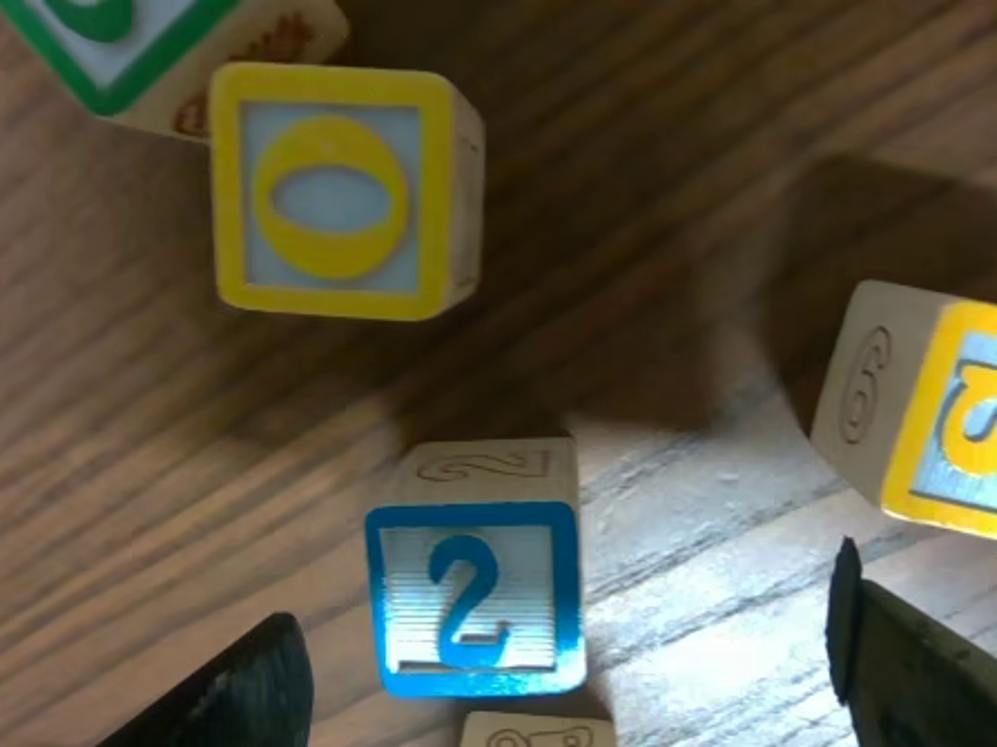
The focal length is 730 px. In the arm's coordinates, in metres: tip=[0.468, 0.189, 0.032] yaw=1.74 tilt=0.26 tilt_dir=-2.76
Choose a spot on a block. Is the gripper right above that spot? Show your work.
Block: at (989, 400)
Where the gripper would land: (554, 633)
Offset right in the image ≈ 0.057 m
Offset up in the image ≈ 0.035 m
Image right, in the arm's axes = (cos(yaw), sin(yaw)) = (cos(1.74), sin(1.74)) = (-0.168, 0.986)
Image up, in the arm's axes = (-sin(yaw), cos(yaw)) = (-0.986, -0.168)
Move = offset right * image right + offset up * image up = 0.057 * (-0.168, 0.986) + 0.035 * (-0.986, -0.168) = (-0.044, 0.050) m
New position = tip + move = (0.468, 0.189) + (-0.044, 0.050) = (0.424, 0.239) m
Length of the move = sqrt((-0.044)^2 + 0.050^2) = 0.067 m
Lined up (within 0.02 m)? 0.067 >= 0.02, so no
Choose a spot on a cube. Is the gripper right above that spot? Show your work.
Cube: at (473, 522)
Where the gripper would land: (554, 633)
Offset right in the image ≈ -0.010 m
Offset up in the image ≈ 0.017 m
Image right, in the arm's axes = (cos(yaw), sin(yaw)) = (cos(1.74), sin(1.74)) = (-0.168, 0.986)
Image up, in the arm's axes = (-sin(yaw), cos(yaw)) = (-0.986, -0.168)
Move = offset right * image right + offset up * image up = -0.010 * (-0.168, 0.986) + 0.017 * (-0.986, -0.168) = (-0.015, -0.013) m
New position = tip + move = (0.468, 0.189) + (-0.015, -0.013) = (0.453, 0.176) m
Length of the move = sqrt((-0.015)^2 + (-0.013)^2) = 0.01985 m
Lined up (within 0.02 m)? 0.01985 < 0.02, so yes
